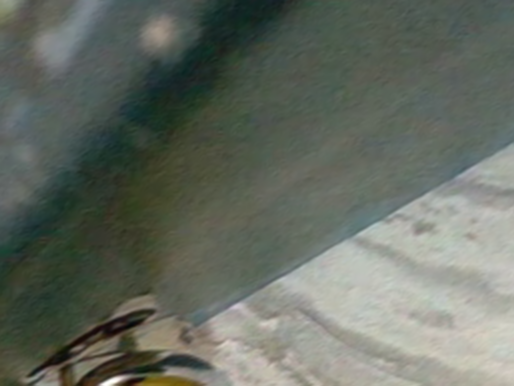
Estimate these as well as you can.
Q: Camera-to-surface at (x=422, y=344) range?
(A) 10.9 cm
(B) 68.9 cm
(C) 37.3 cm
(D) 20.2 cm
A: (A) 10.9 cm
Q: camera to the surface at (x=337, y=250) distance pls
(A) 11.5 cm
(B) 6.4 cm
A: (A) 11.5 cm
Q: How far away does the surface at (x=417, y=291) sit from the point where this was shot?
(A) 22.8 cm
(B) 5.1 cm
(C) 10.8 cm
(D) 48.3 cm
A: (C) 10.8 cm
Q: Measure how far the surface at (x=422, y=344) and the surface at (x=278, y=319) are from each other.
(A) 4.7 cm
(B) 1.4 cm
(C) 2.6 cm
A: (C) 2.6 cm
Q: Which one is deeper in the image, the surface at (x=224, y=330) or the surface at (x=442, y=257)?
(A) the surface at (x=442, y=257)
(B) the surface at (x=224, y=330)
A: (B) the surface at (x=224, y=330)
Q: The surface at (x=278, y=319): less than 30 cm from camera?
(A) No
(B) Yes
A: (B) Yes
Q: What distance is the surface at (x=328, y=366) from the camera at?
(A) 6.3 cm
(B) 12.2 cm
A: (B) 12.2 cm
